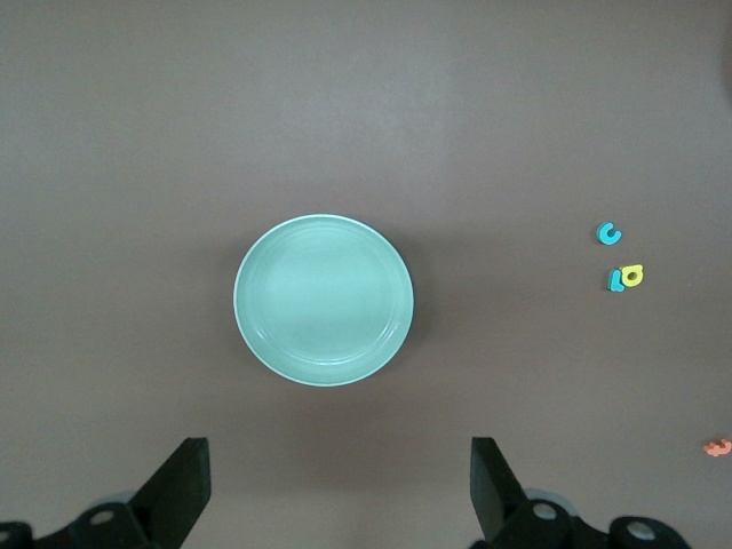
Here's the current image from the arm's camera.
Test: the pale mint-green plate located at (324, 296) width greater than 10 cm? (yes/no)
yes

